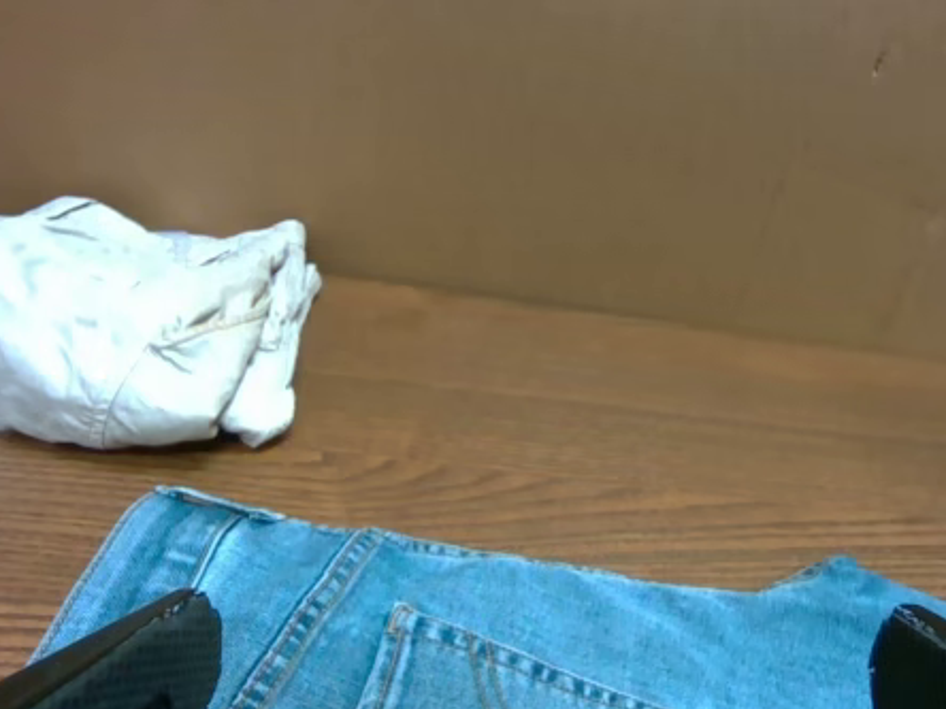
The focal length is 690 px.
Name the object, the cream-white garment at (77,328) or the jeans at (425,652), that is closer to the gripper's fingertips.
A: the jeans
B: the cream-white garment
A: the jeans
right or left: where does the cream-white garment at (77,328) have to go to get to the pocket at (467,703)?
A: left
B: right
B: right
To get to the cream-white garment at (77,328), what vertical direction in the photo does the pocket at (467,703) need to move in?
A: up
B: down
A: up
